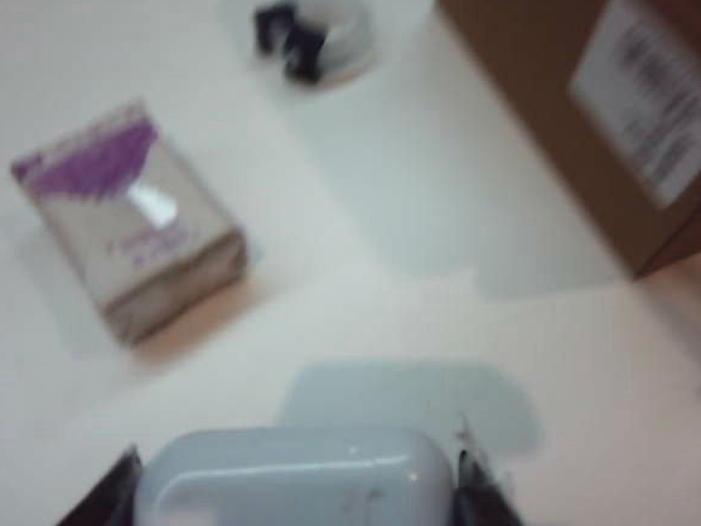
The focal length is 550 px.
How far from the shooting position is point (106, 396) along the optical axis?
18.8cm

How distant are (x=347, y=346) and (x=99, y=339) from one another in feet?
0.289

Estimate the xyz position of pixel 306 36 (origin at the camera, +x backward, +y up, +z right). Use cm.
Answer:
(-24.7, 10.2, -2.0)

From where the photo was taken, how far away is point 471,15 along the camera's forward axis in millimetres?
250

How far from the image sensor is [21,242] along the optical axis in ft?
0.707

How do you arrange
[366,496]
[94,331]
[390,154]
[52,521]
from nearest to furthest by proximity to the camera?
1. [366,496]
2. [52,521]
3. [94,331]
4. [390,154]

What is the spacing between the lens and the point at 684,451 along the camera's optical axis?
0.592ft

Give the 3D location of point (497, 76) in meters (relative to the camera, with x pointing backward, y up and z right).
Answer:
(-0.247, 0.084, 0.066)

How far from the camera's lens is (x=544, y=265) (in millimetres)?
212

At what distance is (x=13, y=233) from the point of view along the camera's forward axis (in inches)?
8.55

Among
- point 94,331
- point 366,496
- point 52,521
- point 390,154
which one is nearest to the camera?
point 366,496

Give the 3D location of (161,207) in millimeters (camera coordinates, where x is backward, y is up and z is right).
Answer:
(-186, 19, -64)

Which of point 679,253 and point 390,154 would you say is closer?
point 679,253

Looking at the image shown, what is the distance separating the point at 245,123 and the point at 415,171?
3.09 inches

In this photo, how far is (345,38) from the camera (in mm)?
258

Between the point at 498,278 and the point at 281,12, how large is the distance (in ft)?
0.515

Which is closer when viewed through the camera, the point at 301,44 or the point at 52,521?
the point at 52,521

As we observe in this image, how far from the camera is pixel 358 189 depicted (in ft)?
0.749

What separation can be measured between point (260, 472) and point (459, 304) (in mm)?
132

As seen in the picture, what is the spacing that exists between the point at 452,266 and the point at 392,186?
0.044 m

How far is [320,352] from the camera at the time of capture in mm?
195

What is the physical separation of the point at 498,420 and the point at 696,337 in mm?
81
